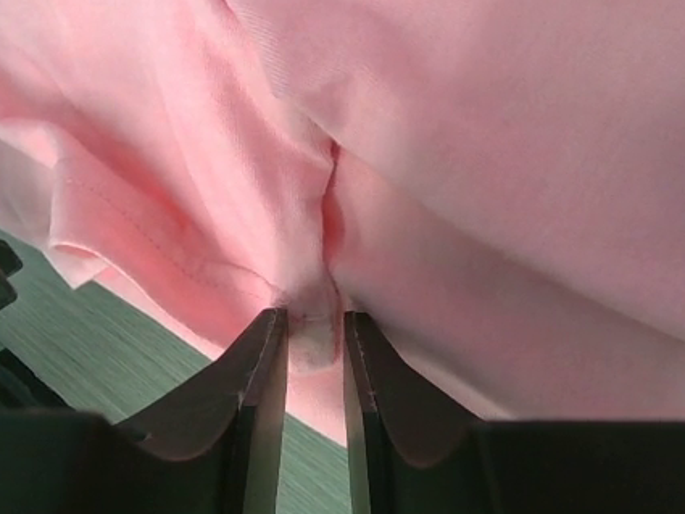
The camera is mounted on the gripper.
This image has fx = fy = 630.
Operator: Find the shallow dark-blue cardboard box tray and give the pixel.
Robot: Shallow dark-blue cardboard box tray not visible.
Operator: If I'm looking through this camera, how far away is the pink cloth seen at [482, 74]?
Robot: About 0.105 m.
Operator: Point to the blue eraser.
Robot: Blue eraser not visible.
